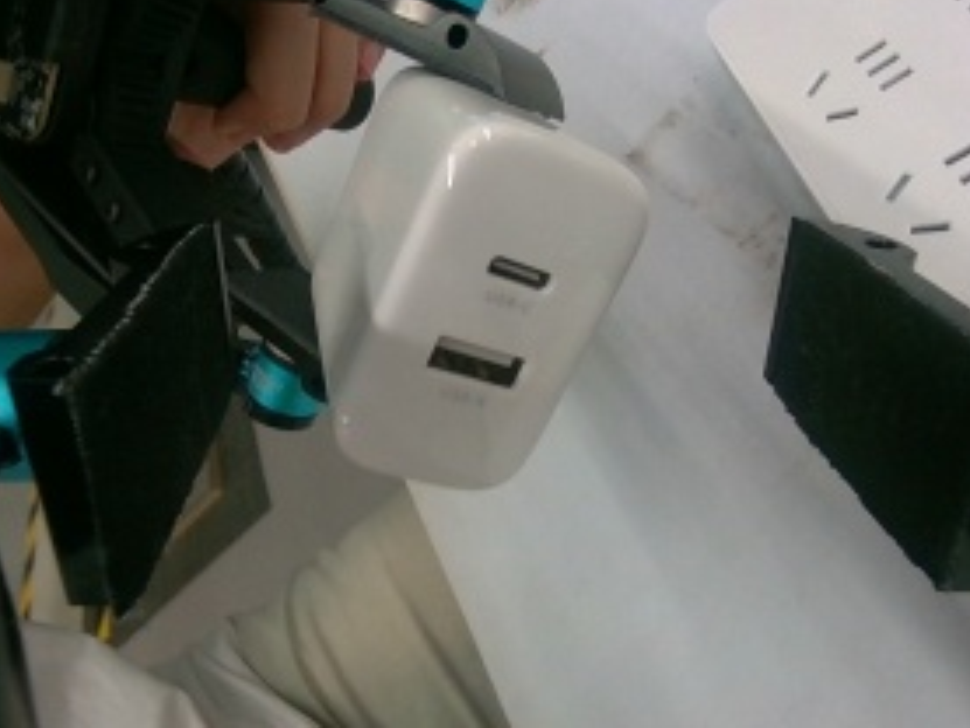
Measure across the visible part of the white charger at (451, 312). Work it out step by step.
Actual span ≈ 4.9 cm
Edges: (388, 471), (530, 117)
Span in pixels = √((530 − 388)² + (471 − 117)²) = 381 px
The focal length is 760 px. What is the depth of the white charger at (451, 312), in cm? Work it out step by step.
Distance from the camera = focal length × actual span / span in pixels = 760 × 4.9 / 381 = 9.8 cm
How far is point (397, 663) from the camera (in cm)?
40.0
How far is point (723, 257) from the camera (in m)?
0.235
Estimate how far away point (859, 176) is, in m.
0.186
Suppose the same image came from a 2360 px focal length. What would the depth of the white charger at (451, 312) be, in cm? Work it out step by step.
Distance from the camera = focal length × actual span / span in pixels = 2360 × 4.9 / 381 = 30.4 cm
